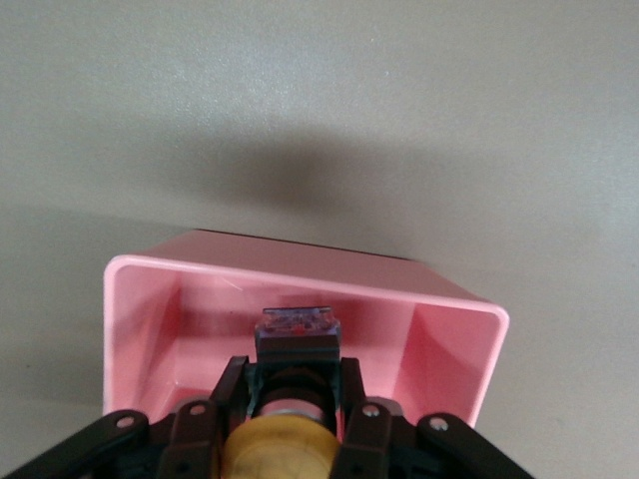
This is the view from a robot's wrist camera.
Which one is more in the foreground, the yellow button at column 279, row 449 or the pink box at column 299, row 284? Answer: the yellow button
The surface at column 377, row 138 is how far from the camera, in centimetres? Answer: roughly 19.6 cm
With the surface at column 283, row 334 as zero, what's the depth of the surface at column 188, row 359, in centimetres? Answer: roughly 7.2 cm
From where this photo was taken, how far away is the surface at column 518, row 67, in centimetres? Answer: roughly 19.3 cm
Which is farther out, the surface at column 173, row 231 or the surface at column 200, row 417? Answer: the surface at column 173, row 231
